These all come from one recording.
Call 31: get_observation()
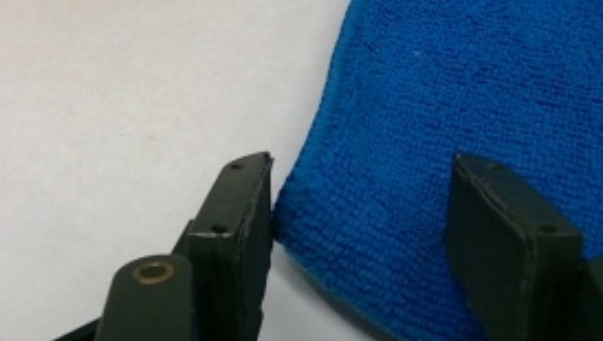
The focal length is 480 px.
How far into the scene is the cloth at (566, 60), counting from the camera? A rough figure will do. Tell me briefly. I'd say 12 centimeters.
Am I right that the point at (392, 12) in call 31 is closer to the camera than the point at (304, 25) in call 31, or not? Yes
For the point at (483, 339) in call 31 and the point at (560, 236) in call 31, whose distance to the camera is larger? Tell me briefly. I think the point at (483, 339) in call 31.
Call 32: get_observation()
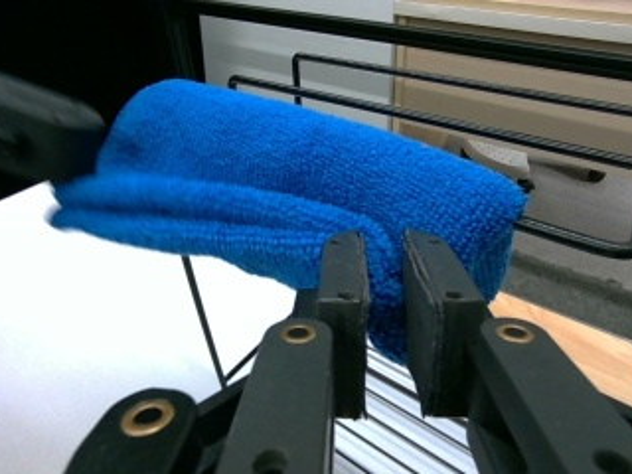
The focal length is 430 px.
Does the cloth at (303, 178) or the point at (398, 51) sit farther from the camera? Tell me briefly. My answer is the point at (398, 51).
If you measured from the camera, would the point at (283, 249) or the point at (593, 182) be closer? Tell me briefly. The point at (283, 249) is nearer the lens.
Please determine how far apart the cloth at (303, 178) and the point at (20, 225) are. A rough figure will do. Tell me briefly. They're about 60 centimeters apart.
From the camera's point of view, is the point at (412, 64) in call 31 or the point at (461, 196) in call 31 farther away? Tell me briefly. The farther one is the point at (412, 64) in call 31.
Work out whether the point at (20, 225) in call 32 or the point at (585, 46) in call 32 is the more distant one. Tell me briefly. The point at (585, 46) in call 32.
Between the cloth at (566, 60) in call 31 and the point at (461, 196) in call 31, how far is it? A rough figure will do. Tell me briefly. Around 6 centimeters, point to point.
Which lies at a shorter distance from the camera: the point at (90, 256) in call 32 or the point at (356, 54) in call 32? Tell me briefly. The point at (90, 256) in call 32.
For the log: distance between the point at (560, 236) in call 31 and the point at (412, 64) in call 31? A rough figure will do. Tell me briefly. Roughly 7 centimeters.
